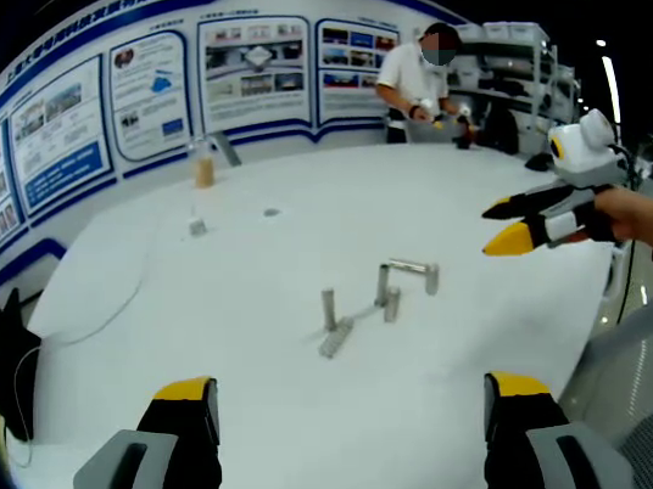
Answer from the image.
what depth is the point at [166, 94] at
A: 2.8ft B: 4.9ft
B
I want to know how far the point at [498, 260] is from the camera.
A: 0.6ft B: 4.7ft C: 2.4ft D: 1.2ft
D
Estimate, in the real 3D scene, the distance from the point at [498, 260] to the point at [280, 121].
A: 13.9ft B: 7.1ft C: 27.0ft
B
